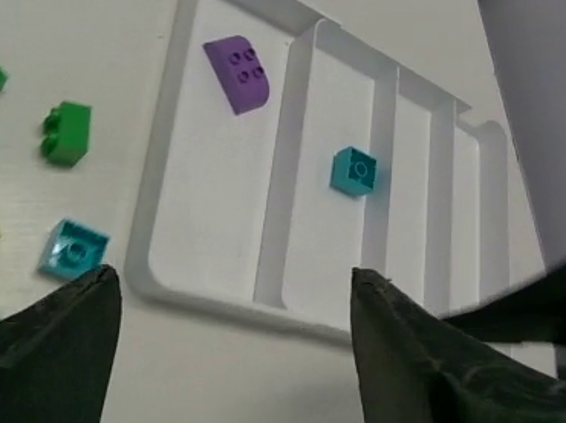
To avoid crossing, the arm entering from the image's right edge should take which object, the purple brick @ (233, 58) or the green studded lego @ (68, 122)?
The purple brick
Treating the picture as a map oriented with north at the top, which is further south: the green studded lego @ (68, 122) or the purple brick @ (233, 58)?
The green studded lego
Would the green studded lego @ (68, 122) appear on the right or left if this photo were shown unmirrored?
Left
